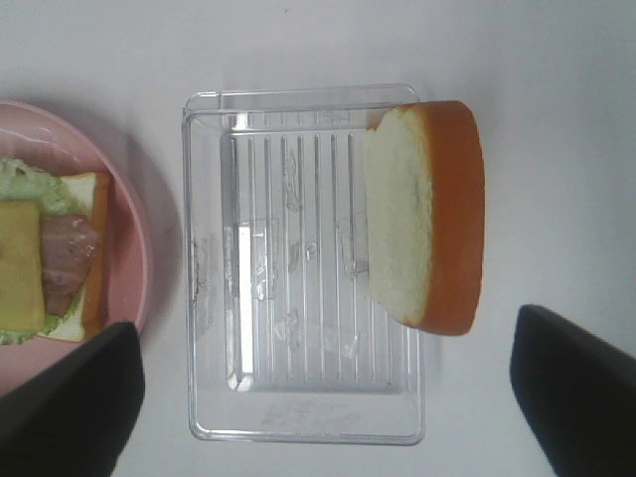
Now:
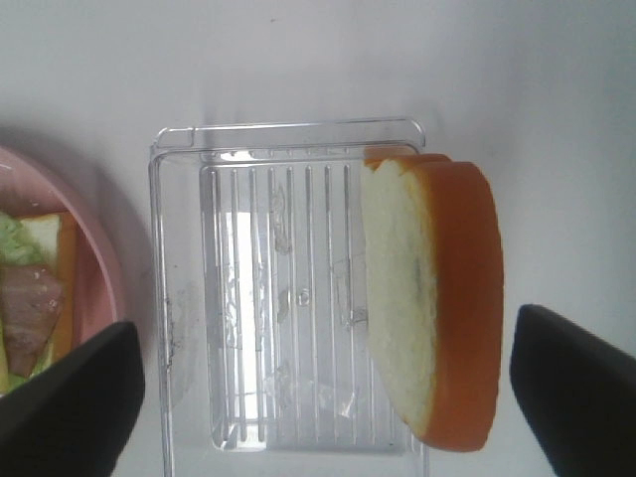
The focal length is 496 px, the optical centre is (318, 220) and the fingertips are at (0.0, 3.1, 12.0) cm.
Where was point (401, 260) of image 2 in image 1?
[401, 186]
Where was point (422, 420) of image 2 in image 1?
[421, 305]
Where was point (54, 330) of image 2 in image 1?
[88, 273]
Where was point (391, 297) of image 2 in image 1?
[392, 224]
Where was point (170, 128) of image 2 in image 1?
[198, 94]
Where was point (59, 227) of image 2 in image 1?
[95, 183]
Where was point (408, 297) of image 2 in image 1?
[408, 212]
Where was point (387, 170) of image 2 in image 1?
[388, 119]
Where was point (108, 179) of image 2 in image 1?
[139, 147]
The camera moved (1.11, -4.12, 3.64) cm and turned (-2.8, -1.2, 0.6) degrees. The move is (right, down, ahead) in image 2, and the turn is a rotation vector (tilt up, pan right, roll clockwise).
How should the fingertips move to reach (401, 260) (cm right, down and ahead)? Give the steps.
Same point in image 1: (401, 186)
Lens distortion: small
Without the rotation = (401, 186) rotated by (2.8, 1.2, -0.6) degrees = (412, 160)
Disparity in y = 160 - 260 = -100 px
Pixels from centre = 160 - 220 = -60 px
Depth = (focal length * move down - pixels from centre * move ahead) / disparity = (496 * (-4.12) - (-60) * 3.64) / (-100) = (-2043.52 - (-218.4)) / (-100) = -1825.12 / (-100) = 18.3 cm
Right of the camera = (x - centre x) * depth / focal length = (401 - 318) * 18.3 / 496 = 3.1 cm
Down from the camera = (y - centre y) * depth / focal length = (260 - 220) * 18.3 / 496 = 1.5 cm
From the fingertips = (right, down, depth) - fingertips = (3.1, 1.5, 18.3) - (0.0, 3.1, 12.0) = (3.1, -1.6, 6.3) cm
Between the fingers? no
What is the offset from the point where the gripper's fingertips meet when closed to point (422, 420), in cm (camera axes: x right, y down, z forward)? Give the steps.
Same point in image 1: (421, 305)
Lens distortion: small
Without the rotation = (421, 305) rotated by (2.8, 1.2, -0.6) degrees = (432, 279)
Disparity in y = 279 - 420 = -141 px
Pixels from centre = 279 - 220 = 59 px
Depth = (focal length * move down - pixels from centre * move ahead) / disparity = (496 * (-4.12) - 59 * 3.64) / (-141) = (-2043.52 - 214.76) / (-141) = -2258.28 / (-141) = 16.0 cm
Right of the camera = (x - centre x) * depth / focal length = (422 - 318) * 16.0 / 496 = 3.4 cm
Down from the camera = (y - centre y) * depth / focal length = (420 - 220) * 16.0 / 496 = 6.5 cm
From the fingertips = (right, down, depth) - fingertips = (3.4, 6.5, 16.0) - (0.0, 3.1, 12.0) = (3.4, 3.4, 4.0) cm
Between the fingers? no
